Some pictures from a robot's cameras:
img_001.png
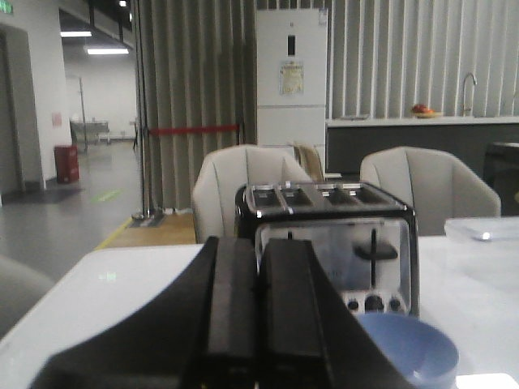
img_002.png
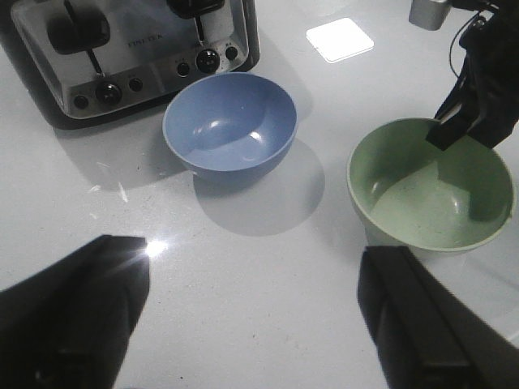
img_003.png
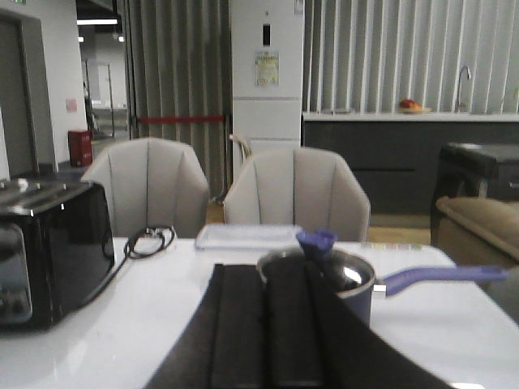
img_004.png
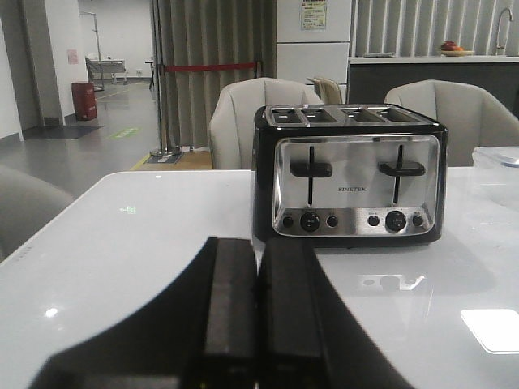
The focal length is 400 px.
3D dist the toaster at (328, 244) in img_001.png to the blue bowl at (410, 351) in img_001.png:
160 mm.
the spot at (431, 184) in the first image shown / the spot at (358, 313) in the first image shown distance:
1022 mm.
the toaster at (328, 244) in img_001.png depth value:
542 mm.
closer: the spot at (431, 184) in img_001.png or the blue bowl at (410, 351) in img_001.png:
The blue bowl at (410, 351) in img_001.png.
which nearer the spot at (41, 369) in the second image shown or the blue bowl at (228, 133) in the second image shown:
The spot at (41, 369) in the second image shown.
